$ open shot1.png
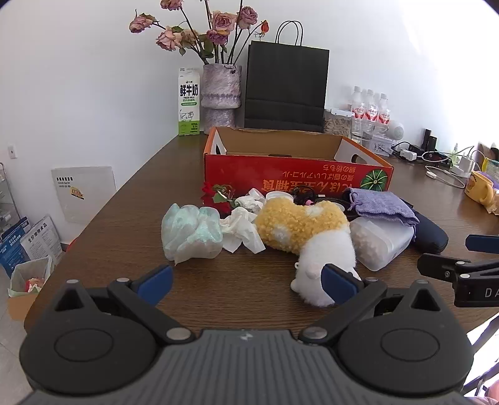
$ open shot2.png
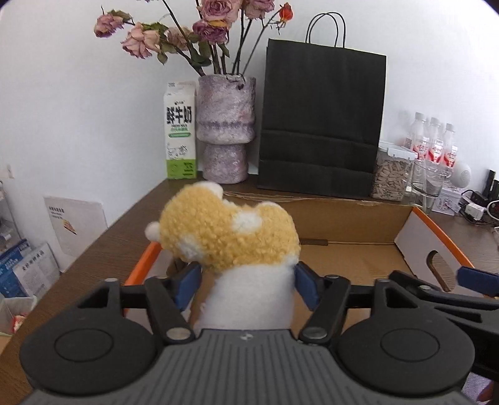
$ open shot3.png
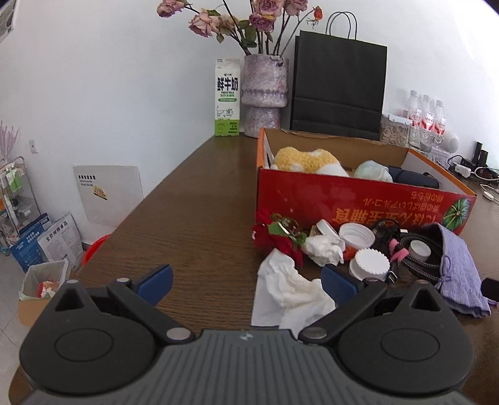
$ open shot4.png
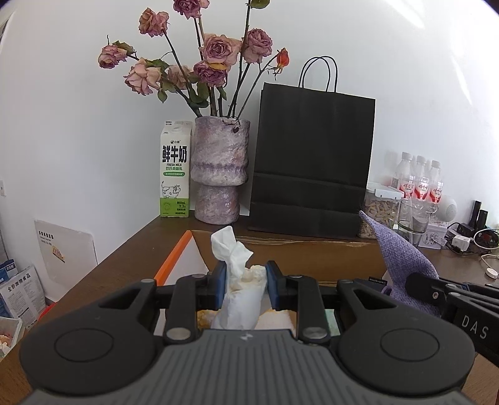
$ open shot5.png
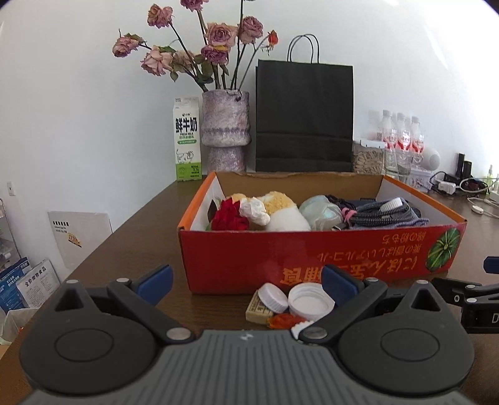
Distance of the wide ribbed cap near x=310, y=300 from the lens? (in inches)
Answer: Around 7.2 in
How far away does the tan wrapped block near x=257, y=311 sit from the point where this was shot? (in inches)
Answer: Around 6.9 in
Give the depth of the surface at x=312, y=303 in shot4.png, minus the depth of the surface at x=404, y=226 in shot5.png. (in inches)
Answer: -4.6 in
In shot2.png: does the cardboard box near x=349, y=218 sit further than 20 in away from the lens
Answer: Nope
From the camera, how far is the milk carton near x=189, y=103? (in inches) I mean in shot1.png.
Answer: Around 27.2 in
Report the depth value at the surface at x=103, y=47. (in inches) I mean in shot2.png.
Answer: Around 19.2 in
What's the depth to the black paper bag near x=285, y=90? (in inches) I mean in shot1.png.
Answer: Around 26.0 in
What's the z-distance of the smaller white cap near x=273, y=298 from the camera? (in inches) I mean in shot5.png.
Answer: Around 7.0 in
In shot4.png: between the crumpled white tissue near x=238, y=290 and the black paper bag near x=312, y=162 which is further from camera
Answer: The black paper bag
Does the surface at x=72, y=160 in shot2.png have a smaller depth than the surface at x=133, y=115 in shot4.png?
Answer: Nope
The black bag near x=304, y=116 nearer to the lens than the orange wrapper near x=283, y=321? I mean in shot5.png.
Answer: Nope
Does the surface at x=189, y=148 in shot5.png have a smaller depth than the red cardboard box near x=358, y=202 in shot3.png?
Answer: Nope
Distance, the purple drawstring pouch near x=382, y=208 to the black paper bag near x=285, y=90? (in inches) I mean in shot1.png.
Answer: Around 21.6 in
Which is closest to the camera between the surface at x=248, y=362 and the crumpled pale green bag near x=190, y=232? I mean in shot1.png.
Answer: The surface at x=248, y=362
